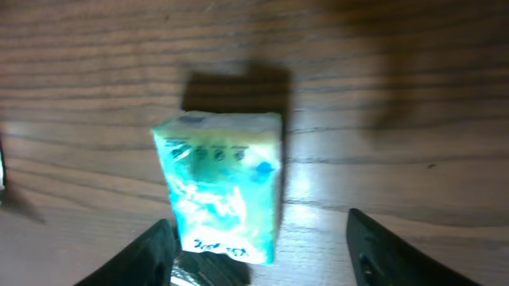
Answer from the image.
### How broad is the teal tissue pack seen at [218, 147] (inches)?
1.7 inches

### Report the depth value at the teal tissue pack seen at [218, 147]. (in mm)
96 millimetres

